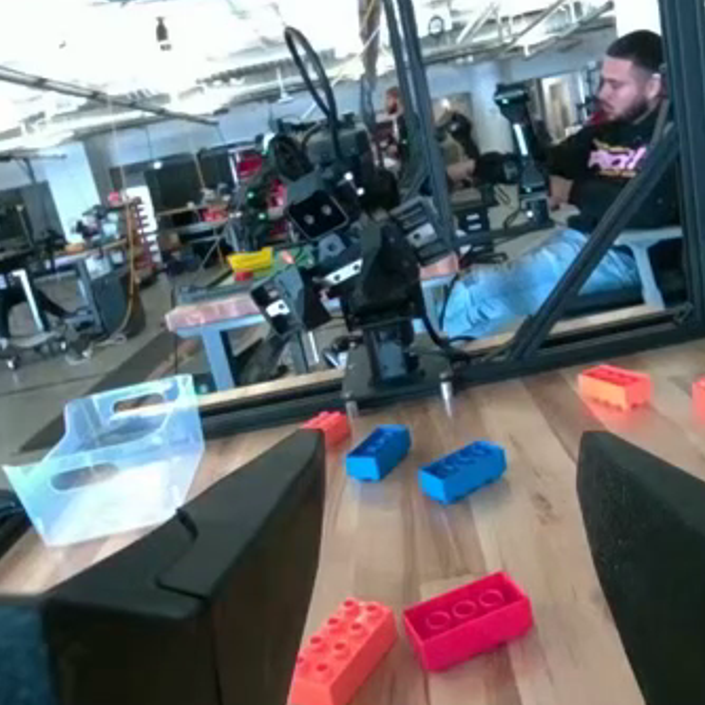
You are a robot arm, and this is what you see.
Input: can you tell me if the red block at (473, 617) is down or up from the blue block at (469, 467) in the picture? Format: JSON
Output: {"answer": "down"}
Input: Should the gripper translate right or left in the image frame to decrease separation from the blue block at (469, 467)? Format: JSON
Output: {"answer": "right"}
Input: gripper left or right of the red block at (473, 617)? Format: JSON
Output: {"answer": "left"}
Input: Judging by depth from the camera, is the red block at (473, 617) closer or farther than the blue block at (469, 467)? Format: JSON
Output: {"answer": "closer"}
